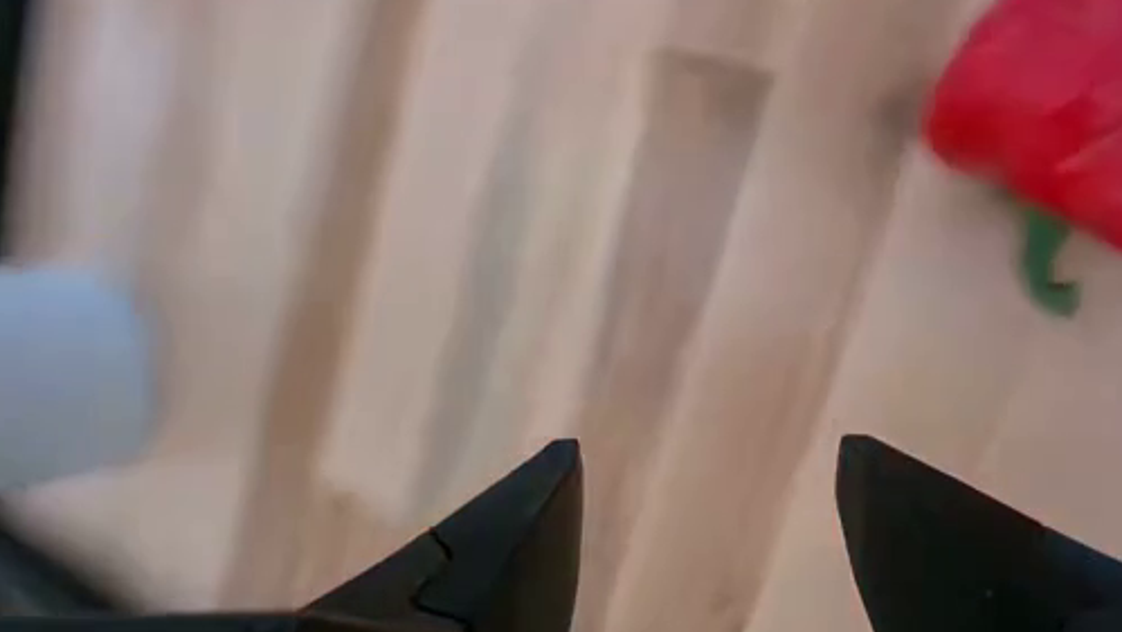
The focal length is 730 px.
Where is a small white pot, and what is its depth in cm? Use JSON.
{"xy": [32, 338], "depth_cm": 29.1}
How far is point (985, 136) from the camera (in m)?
0.141
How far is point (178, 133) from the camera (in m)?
0.314
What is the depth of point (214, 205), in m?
0.308
